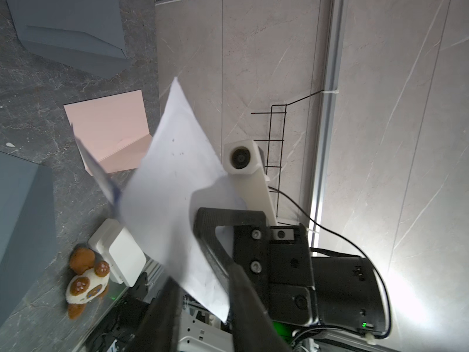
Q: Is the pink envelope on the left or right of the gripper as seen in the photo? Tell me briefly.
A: For the pink envelope, it's left.
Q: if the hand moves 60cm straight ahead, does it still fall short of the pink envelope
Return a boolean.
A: false
